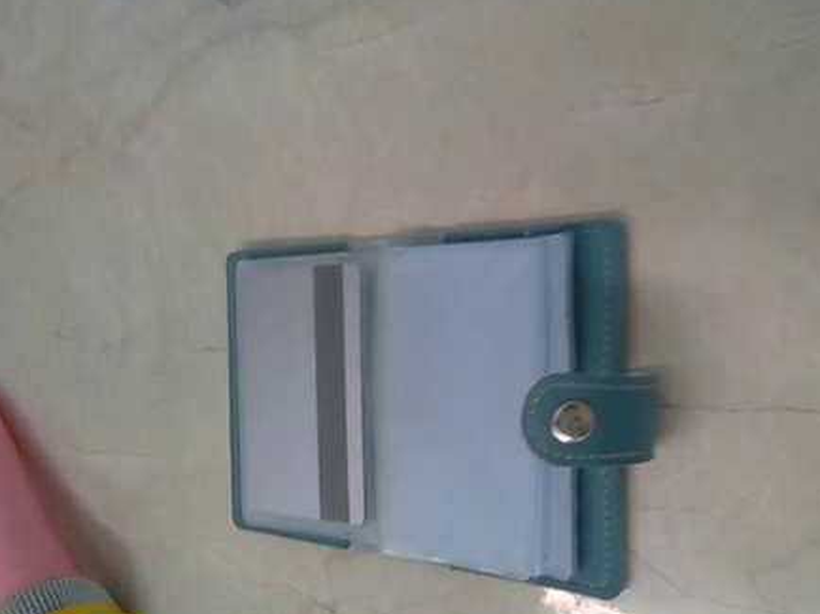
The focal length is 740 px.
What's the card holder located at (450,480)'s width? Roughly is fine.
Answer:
Around 0.10 meters.
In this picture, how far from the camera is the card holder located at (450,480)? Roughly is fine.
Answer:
Around 0.22 meters.
